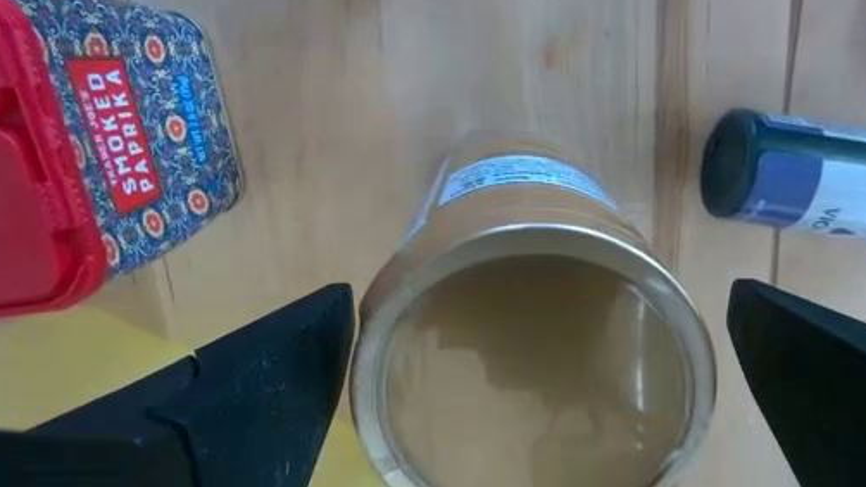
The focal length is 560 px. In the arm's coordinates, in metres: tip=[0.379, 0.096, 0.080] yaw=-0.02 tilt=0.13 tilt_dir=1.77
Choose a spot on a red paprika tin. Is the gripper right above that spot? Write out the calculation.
Red paprika tin: at (97, 173)
Where the gripper would land: (557, 309)
Offset right in the picture ≈ -0.100 m
Offset up in the picture ≈ 0.024 m
Picture right, in the arm's axes = (cos(yaw), sin(yaw)) = (cos(-0.02), sin(-0.02)) = (1.000, -0.020)
Picture up, in the arm's axes = (-sin(yaw), cos(yaw)) = (0.020, 1.000)
Move = offset right × picture right + offset up × picture up = -0.100 × (1.000, -0.020) + 0.024 × (0.020, 1.000) = (-0.100, 0.026) m
New position = tip + move = (0.379, 0.096) + (-0.100, 0.026) = (0.279, 0.122) m
Length of the move = √((-0.100)² + 0.026²) = 0.103 m
Lined up (within 0.02 m)? 0.103 ≥ 0.02, so no
